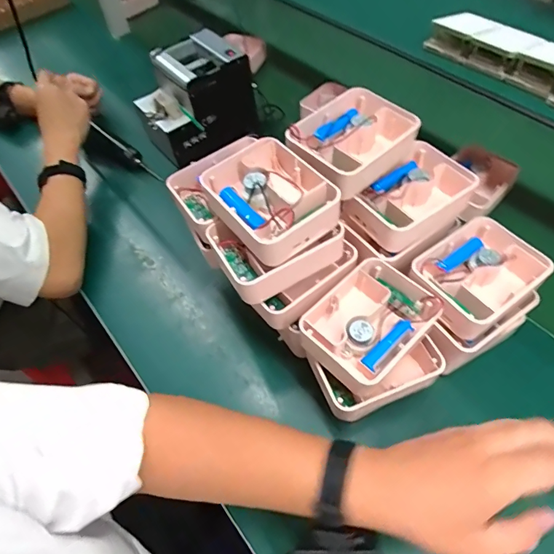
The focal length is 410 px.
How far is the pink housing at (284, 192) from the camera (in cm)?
43.1
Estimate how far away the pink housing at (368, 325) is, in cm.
44.3
